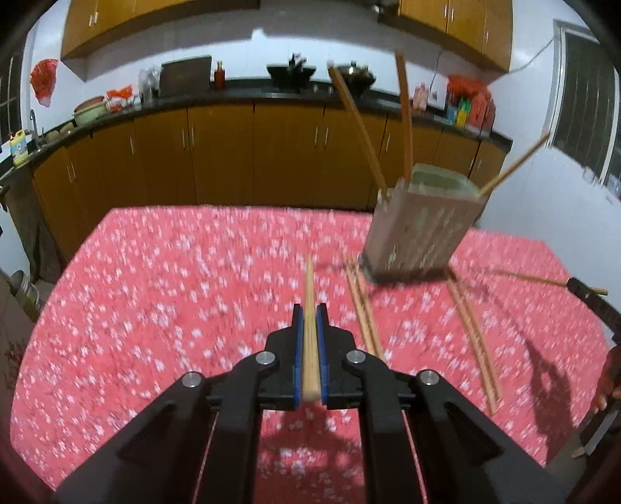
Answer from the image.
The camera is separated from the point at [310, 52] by 49in.
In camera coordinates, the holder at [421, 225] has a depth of 9in.
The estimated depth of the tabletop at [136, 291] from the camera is 9in.
